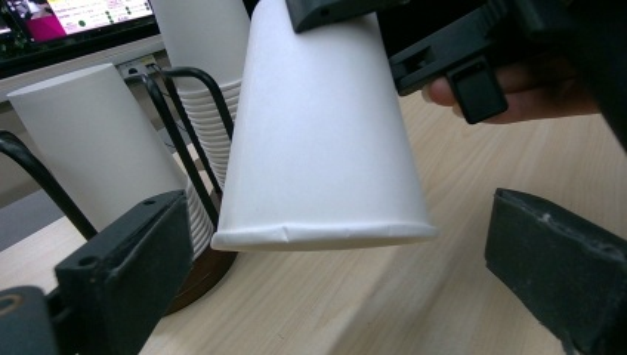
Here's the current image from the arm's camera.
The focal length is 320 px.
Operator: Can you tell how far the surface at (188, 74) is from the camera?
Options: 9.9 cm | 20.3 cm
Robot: 20.3 cm
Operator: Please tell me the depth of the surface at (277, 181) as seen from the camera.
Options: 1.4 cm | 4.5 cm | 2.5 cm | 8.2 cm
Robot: 8.2 cm
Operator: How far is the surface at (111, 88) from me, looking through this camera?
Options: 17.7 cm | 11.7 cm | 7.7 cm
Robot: 17.7 cm
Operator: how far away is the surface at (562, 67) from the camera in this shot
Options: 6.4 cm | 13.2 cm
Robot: 13.2 cm
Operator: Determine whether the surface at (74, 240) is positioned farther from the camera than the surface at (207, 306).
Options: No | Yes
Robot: Yes
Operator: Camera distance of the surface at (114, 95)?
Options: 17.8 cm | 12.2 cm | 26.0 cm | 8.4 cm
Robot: 17.8 cm
